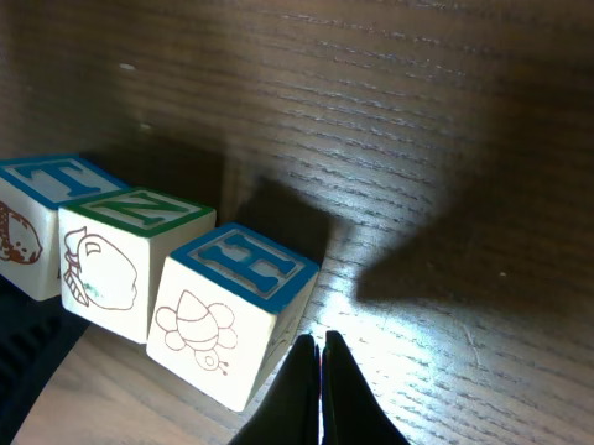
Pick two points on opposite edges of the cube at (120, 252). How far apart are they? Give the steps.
Real size ≈ 3.9 cm
Opposite edges: (88, 319), (150, 190)
Apparent size = √((150 − 88)² + (319 − 190)²) = 143 px
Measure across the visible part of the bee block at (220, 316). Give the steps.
Real size ≈ 4.0 cm
Opposite edges: (188, 381), (260, 236)
Apparent size = √((260 − 188)² + (381 − 236)²) = 162 px
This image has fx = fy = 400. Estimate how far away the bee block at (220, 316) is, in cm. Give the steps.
Depth = focal length × real size / apparent size = 400 × 4.0 / 162 = 9.9 cm
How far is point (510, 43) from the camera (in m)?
0.081
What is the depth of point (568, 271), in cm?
8.7
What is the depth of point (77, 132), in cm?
12.9
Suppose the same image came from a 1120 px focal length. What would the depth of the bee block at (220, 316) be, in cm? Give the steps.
Depth = focal length × real size / apparent size = 1120 × 4.0 / 162 = 27.7 cm
